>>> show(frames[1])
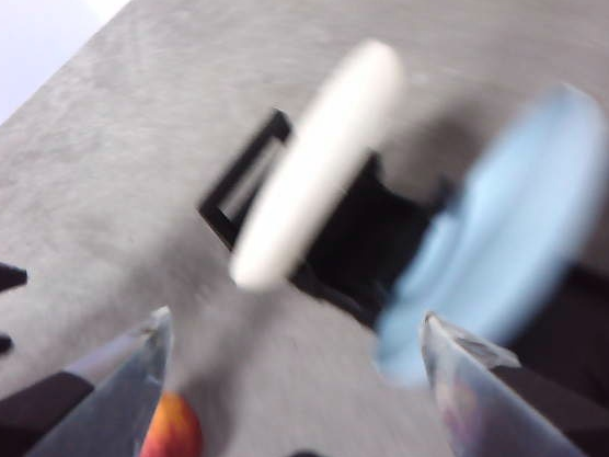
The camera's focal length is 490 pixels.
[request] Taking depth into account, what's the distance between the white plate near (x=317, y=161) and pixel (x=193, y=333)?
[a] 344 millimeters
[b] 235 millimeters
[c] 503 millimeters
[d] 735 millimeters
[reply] [b] 235 millimeters
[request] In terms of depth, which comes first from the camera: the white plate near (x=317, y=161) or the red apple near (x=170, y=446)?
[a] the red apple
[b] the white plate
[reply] [b] the white plate
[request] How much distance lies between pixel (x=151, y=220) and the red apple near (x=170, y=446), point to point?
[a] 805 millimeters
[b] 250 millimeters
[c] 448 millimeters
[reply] [b] 250 millimeters
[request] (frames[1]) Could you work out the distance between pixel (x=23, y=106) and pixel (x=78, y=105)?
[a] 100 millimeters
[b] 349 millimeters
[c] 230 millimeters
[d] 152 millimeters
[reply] [a] 100 millimeters
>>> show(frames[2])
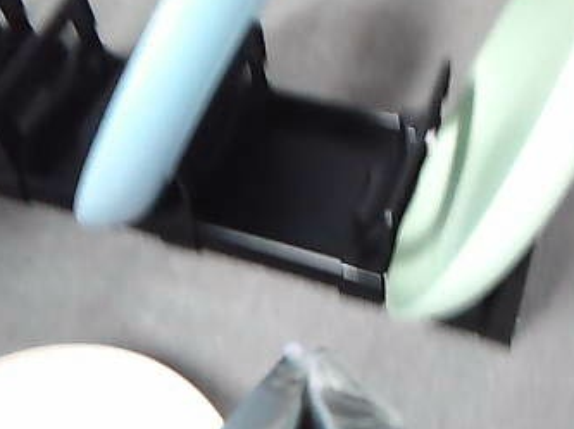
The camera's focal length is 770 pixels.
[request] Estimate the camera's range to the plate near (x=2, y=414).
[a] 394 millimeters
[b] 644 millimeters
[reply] [a] 394 millimeters
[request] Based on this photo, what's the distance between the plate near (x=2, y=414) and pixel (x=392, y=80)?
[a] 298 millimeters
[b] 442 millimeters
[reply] [a] 298 millimeters
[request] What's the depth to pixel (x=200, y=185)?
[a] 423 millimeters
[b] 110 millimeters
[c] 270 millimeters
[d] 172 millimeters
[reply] [a] 423 millimeters
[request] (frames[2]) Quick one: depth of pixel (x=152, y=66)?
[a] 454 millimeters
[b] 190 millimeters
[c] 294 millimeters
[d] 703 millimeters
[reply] [c] 294 millimeters
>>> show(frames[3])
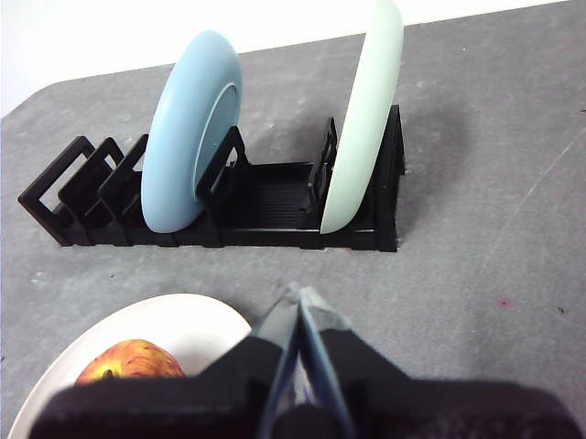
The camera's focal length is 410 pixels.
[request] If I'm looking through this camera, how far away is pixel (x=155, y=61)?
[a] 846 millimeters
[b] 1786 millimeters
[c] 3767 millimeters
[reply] [a] 846 millimeters
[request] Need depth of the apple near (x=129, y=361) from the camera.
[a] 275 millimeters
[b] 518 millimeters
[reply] [a] 275 millimeters
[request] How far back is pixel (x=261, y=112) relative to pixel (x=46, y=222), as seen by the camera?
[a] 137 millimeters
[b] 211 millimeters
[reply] [a] 137 millimeters
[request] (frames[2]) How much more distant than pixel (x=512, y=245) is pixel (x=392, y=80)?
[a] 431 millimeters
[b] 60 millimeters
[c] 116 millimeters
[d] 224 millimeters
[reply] [d] 224 millimeters
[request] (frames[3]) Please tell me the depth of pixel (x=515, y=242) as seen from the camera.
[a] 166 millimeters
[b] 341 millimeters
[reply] [b] 341 millimeters
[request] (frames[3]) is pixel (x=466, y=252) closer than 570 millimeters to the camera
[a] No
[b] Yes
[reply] [b] Yes
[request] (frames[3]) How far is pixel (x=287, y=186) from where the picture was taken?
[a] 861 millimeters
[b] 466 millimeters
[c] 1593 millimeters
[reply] [b] 466 millimeters
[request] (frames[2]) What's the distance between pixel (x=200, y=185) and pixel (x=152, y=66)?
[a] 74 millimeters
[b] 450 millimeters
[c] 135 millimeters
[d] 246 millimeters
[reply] [c] 135 millimeters
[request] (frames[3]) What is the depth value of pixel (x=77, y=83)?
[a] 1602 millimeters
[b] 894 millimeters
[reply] [b] 894 millimeters
